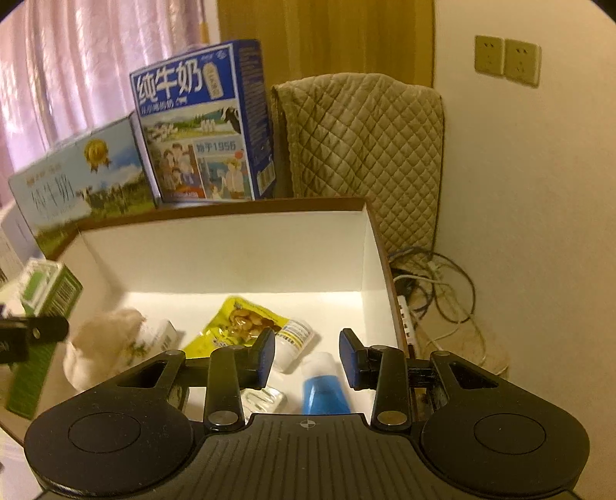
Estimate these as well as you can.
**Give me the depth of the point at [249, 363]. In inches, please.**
3.7 inches

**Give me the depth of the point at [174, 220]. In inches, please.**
10.4 inches

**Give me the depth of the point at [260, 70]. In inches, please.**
15.4 inches

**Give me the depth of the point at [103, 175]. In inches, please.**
15.4 inches

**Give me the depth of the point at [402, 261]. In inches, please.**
30.7 inches

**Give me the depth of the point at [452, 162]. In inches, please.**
25.1 inches

